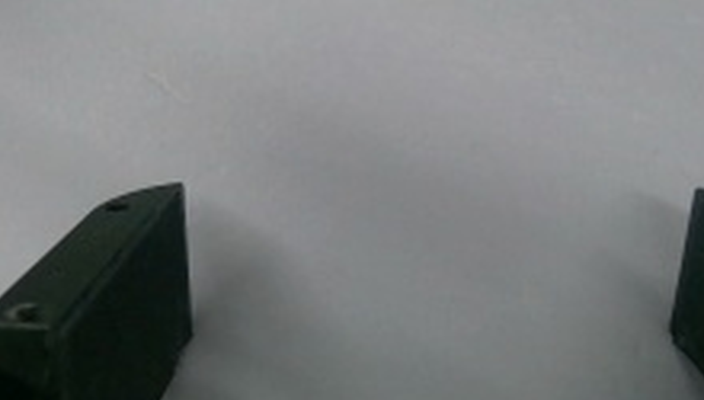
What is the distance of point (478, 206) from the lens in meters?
0.11

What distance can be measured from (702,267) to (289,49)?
0.258 ft

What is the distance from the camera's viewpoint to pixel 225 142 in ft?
0.39

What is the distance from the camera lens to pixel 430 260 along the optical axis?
0.353ft

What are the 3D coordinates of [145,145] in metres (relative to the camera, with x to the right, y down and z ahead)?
(-0.035, -0.009, 0.119)

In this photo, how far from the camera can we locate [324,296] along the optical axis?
4.15 inches

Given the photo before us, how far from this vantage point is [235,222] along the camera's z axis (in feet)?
0.37

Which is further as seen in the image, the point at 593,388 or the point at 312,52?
the point at 312,52

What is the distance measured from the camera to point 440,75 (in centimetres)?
12.4

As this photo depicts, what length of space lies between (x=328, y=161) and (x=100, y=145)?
39 millimetres

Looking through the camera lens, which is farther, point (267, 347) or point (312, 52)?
point (312, 52)

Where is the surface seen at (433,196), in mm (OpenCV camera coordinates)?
(13, -1, 113)

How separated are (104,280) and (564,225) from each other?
0.07m

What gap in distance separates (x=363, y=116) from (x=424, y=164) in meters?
0.01

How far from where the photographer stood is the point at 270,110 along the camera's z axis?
0.399 ft

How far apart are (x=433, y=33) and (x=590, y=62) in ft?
0.10

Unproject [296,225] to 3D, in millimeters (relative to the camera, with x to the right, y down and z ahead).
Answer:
(-9, 4, 111)

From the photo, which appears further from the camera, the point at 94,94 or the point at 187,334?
the point at 94,94

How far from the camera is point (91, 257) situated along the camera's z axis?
0.232 ft

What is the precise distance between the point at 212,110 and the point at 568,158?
61 millimetres

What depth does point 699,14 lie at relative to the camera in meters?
0.13
